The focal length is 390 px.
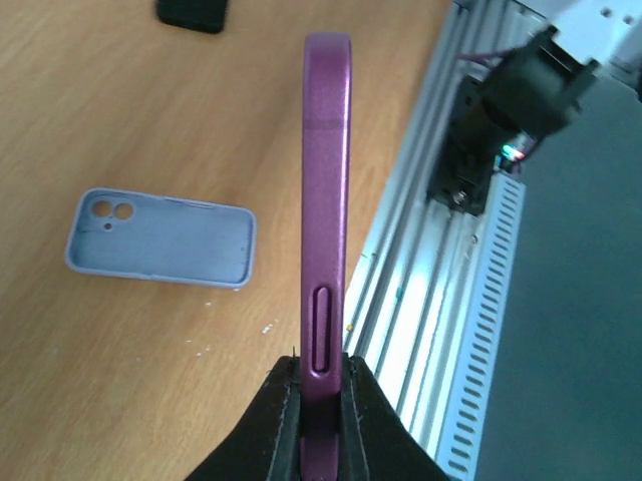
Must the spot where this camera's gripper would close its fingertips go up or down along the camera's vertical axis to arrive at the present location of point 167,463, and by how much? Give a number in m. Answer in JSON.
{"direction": "down", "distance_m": 0.137}

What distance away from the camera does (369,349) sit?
1.199 ft

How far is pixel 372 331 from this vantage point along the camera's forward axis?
0.372 metres

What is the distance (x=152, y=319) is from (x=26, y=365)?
92 millimetres

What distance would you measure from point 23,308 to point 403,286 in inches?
12.99

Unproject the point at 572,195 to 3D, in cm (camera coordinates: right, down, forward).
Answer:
(32.8, -5.4, 50.2)

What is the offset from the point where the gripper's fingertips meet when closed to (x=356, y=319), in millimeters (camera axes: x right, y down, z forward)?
(36, 44, 277)

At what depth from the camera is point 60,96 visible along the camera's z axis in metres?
0.370

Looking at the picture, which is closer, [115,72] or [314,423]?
[314,423]

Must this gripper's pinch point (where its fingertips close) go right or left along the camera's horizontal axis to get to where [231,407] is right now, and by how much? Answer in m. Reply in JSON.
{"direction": "left", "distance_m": 0.071}

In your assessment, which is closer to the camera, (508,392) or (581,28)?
(581,28)

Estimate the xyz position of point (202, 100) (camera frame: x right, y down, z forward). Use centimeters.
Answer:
(-12.1, -14.3, 40.8)

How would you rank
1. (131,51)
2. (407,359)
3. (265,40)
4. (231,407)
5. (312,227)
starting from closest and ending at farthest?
(312,227)
(231,407)
(407,359)
(131,51)
(265,40)

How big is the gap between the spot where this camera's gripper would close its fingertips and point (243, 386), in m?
0.255

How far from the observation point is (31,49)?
0.378 meters

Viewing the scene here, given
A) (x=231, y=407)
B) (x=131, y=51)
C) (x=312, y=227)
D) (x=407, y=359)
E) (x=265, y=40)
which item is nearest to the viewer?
(x=312, y=227)

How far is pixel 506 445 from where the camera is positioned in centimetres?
36.5

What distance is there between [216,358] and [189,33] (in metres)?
0.350

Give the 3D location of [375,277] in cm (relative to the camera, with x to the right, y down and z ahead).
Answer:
(5.8, 3.9, 39.3)

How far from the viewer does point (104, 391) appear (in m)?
0.299

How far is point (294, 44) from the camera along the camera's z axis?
0.468 meters

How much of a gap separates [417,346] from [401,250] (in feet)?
0.321

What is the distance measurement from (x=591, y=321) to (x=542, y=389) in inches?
4.38

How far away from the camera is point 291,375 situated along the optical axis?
0.266ft

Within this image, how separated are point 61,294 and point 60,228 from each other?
0.186ft

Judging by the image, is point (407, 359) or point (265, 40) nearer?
point (407, 359)

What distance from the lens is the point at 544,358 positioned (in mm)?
407
